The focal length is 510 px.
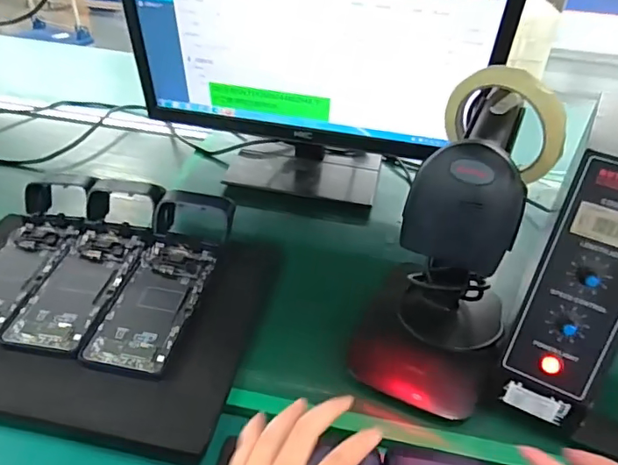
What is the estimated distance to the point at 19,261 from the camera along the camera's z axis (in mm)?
546

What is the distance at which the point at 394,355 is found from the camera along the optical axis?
0.467 metres

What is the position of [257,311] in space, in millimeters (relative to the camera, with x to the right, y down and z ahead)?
(-53, 81, 514)

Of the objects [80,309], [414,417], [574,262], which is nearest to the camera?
[574,262]

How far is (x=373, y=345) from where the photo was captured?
0.473 metres

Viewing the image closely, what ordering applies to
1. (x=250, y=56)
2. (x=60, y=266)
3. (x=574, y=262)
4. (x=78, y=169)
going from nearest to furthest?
(x=574, y=262) → (x=60, y=266) → (x=250, y=56) → (x=78, y=169)

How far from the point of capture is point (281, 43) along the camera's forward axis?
1.985 ft

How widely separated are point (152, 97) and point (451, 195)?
504 mm

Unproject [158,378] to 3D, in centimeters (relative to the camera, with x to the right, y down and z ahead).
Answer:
(-12.9, 12.5, 43.3)

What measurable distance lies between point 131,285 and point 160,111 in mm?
292

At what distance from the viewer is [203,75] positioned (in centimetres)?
65.1

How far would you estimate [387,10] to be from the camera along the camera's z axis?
0.539 metres

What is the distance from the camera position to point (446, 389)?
1.473 ft

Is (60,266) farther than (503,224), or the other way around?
(60,266)

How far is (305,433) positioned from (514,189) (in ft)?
0.675

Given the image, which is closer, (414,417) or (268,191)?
(414,417)

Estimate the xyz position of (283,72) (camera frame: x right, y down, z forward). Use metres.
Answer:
(-0.032, -0.199, 0.630)

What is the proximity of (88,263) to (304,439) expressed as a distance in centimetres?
33.1

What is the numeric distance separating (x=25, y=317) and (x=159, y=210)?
170 millimetres

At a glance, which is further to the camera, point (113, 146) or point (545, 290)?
point (113, 146)

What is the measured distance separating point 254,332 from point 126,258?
0.539 ft

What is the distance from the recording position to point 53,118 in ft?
3.003

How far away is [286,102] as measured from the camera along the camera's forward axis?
0.645 meters
